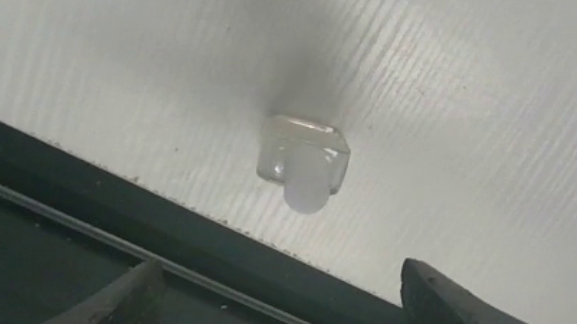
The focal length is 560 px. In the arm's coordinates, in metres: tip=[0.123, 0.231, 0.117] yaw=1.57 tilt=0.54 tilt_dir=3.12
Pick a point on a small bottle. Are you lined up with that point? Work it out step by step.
Small bottle: pixel (302, 153)
Where the gripper would land: (281, 165)
Gap right in the image ≈ 0.008 m
Gap up in the image ≈ 0.015 m
Image right, in the arm's axes = (cos(yaw), sin(yaw)) = (cos(1.57), sin(1.57)) = (0.001, 1.000)
Image up, in the arm's axes = (-sin(yaw), cos(yaw)) = (-1.000, 0.001)
Move = gap right · image right + gap up · image up = 0.008 · (0.001, 1.000) + 0.015 · (-1.000, 0.001) = (-0.015, 0.008) m
New position = tip + move = (0.123, 0.231) + (-0.015, 0.008) = (0.108, 0.239) m
Distance to move = √((-0.015)² + 0.008²) = 0.017 m
Lined up (within 0.02 m)? 0.017 < 0.02, so yes
